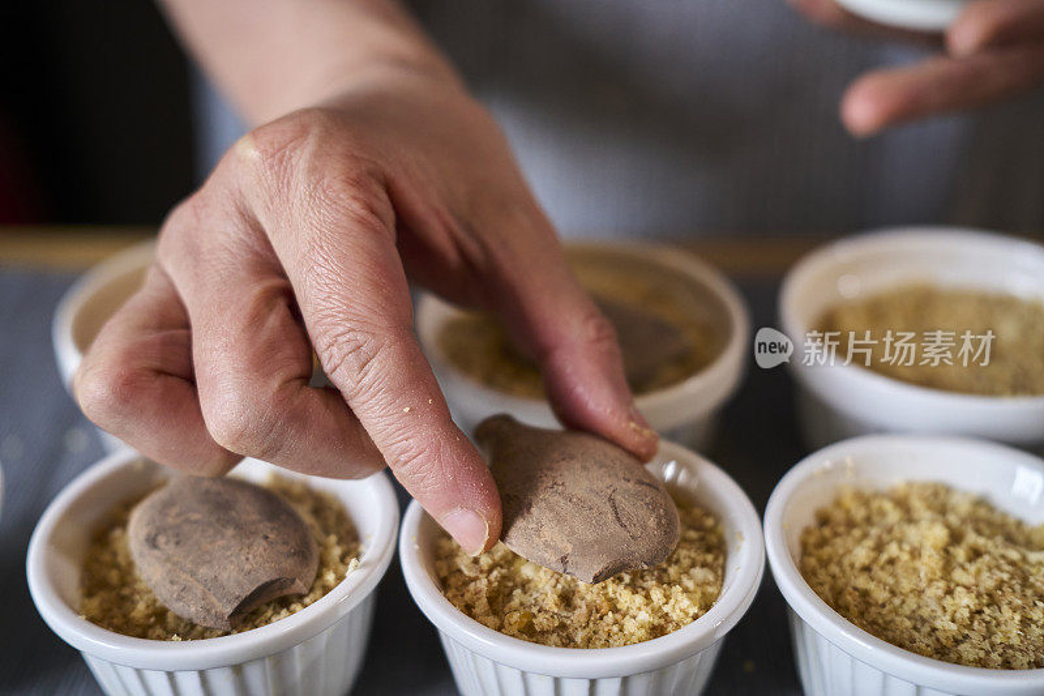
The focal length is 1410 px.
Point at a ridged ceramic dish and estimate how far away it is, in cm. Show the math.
Pixel: (659, 405)
Opposite edges: (435, 371), (748, 340)
Apparent size = √((748 - 435)² + (371 - 340)²) = 315 px
True size ≈ 8.3 cm
Distance from the camera = focal length · true size / apparent size = 1410 · 8.3 / 315 = 37.2 cm
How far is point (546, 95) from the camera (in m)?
0.471
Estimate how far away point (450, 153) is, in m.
0.339
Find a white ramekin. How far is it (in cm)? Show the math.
Pixel: (222, 660)
Opposite edges: (29, 576), (371, 615)
Apparent size = √((371 - 29)² + (615 - 576)²) = 344 px
True size ≈ 7.2 cm
Distance from the camera = focal length · true size / apparent size = 1410 · 7.2 / 344 = 29.5 cm
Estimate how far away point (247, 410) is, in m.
0.280
